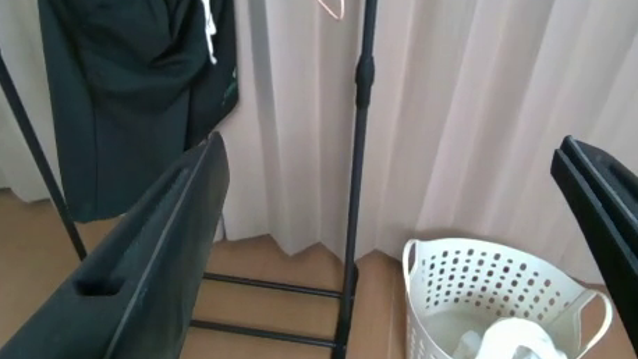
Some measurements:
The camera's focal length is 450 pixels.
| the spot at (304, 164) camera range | 131cm |
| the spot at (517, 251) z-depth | 112cm |
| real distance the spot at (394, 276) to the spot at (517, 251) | 45cm |
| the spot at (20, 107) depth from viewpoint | 104cm |
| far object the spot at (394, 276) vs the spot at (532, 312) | the spot at (394, 276) |
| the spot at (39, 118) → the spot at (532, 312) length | 148cm |
